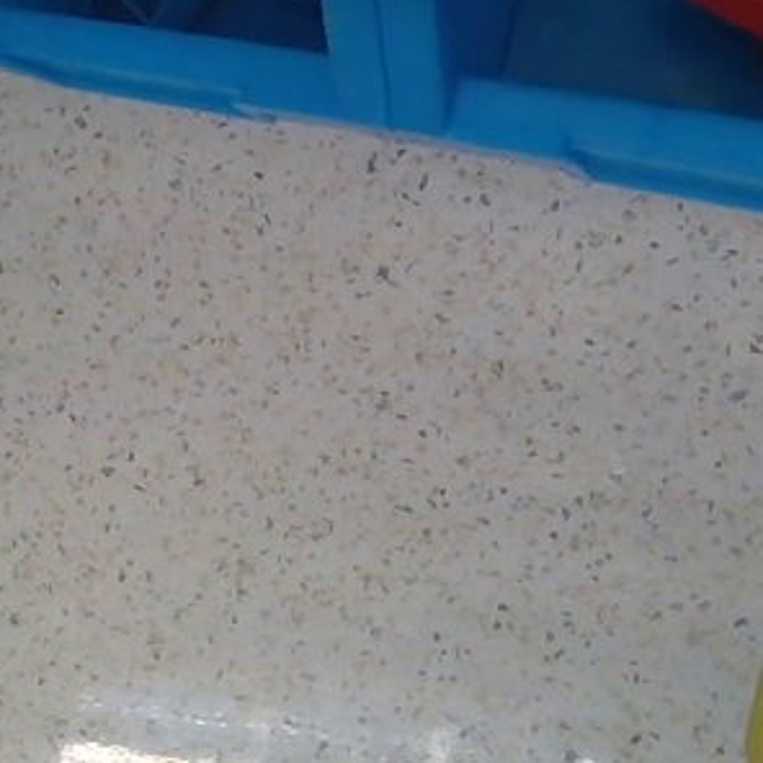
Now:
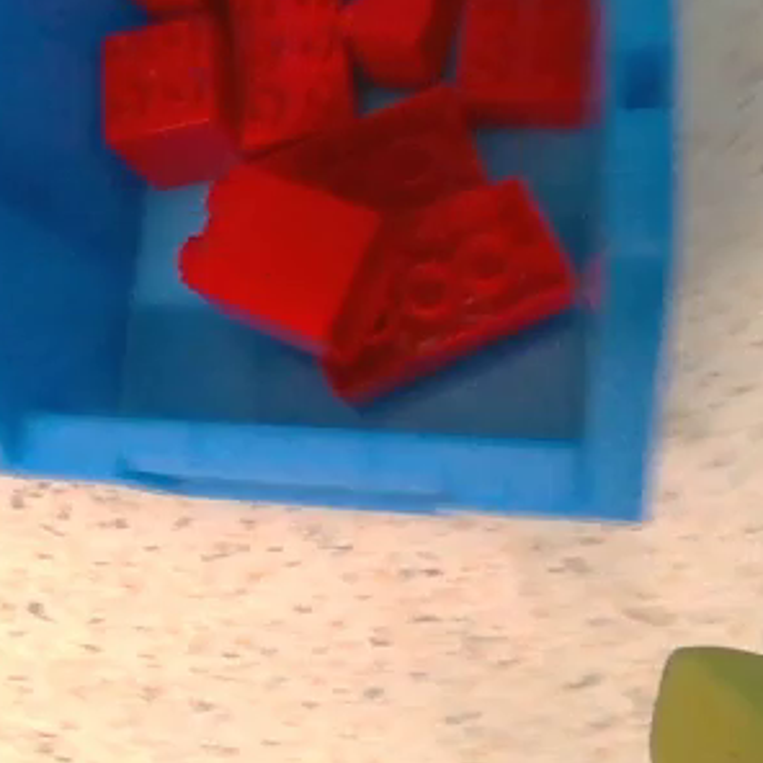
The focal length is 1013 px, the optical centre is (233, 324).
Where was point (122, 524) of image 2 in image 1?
[486, 200]
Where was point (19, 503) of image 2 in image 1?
[372, 167]
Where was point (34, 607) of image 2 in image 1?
[382, 271]
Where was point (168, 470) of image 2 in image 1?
[614, 152]
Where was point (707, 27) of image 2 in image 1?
out of view
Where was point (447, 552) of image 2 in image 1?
out of view
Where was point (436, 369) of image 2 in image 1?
out of view
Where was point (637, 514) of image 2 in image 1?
out of view
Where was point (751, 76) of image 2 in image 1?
out of view
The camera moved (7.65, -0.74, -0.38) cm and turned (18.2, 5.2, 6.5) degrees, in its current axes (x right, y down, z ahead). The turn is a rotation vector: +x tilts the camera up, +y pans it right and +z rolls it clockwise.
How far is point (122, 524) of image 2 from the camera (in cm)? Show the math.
In image 1: (486, 200)
Lens distortion: small
Without the rotation = (486, 200) rotated by (-18.2, -5.2, -6.5) degrees = (394, 501)
Disparity in x = 394 - 122 = 272 px
Pixels from centre = 394 - 233 = 161 px
Depth = (focal length · move right - pixels from centre · move ahead) / disparity = (1013 · 7.65 - 161 · (-0.38)) / 272 = (7749.45 - (-61.18)) / 272 = 7810.63 / 272 = 28.7 cm
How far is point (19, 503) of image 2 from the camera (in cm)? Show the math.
In image 1: (372, 167)
Lens distortion: small
Without the rotation = (372, 167) rotated by (-18.2, -5.2, -6.5) degrees = (278, 482)
Disparity in x = 278 - 19 = 259 px
Pixels from centre = 278 - 233 = 45 px
Depth = (focal length · move right - pixels from centre · move ahead) / disparity = (1013 · 7.65 - 45 · (-0.38)) / 259 = (7749.45 - (-17.1)) / 259 = 7766.55 / 259 = 30.0 cm
